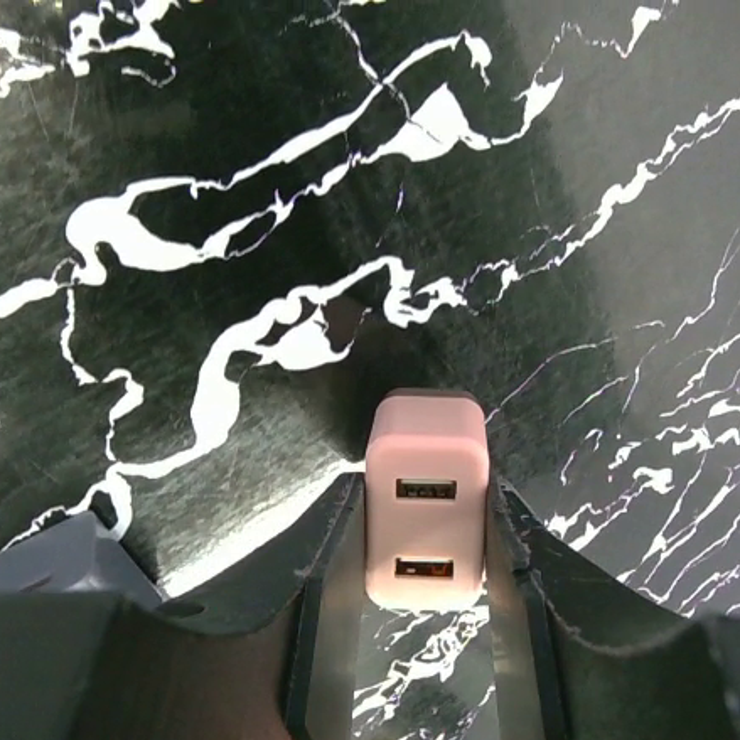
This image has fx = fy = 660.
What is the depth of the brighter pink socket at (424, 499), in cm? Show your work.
True size ≈ 2.4 cm
Edge pixels: (366, 499), (484, 499)
Apparent size = 484 - 366 = 118 px
Depth = focal length * true size / apparent size = 660 * 2.4 / 118 = 13.4 cm
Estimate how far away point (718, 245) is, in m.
0.211
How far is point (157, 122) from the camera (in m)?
0.134
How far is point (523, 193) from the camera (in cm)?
17.5
